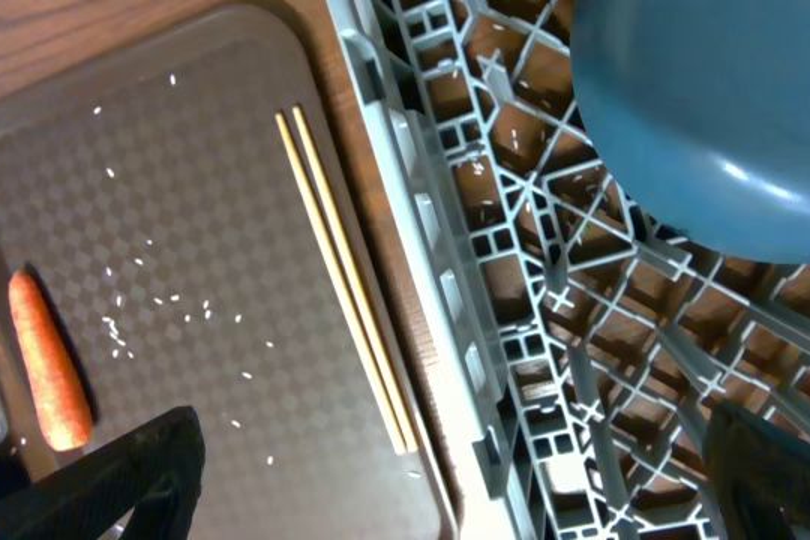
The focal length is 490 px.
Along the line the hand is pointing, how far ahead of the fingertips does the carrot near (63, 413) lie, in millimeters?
203 mm.

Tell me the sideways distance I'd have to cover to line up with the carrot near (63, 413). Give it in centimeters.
28.9 cm left.

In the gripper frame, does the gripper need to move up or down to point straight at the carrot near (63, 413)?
Down.

